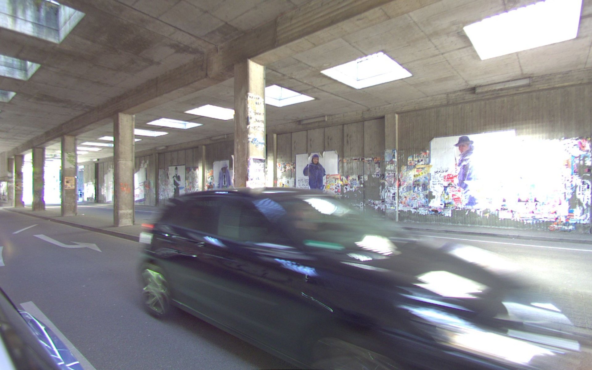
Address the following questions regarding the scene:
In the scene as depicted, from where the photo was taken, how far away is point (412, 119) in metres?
12.6

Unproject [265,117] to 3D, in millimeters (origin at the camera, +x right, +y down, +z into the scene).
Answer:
(-593, -1468, 7038)

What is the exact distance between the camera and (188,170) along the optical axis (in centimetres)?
2362

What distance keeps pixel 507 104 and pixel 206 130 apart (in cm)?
1472

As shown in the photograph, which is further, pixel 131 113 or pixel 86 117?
pixel 86 117

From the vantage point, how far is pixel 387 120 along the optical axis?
13.1m

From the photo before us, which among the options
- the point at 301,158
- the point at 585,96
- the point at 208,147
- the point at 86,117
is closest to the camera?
the point at 585,96

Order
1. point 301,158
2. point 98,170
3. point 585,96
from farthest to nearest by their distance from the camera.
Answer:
1. point 98,170
2. point 301,158
3. point 585,96

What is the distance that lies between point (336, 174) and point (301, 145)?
8.80ft

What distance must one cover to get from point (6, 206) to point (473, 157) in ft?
118

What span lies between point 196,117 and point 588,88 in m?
14.7

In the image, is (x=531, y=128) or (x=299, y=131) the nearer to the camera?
(x=531, y=128)

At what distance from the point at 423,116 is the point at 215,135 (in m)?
13.0

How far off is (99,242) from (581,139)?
47.6 feet

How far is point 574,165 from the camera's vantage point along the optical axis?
31.0 ft

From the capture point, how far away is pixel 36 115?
1411 cm

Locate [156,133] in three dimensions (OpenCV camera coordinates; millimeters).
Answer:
(-9006, -3273, 20494)

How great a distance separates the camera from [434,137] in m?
12.0

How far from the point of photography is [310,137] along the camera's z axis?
16068 mm

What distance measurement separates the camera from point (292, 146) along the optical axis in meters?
16.9

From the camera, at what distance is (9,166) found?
27472 mm

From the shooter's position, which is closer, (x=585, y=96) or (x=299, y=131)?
(x=585, y=96)

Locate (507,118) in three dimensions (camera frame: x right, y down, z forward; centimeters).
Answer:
(742, -218, 1054)
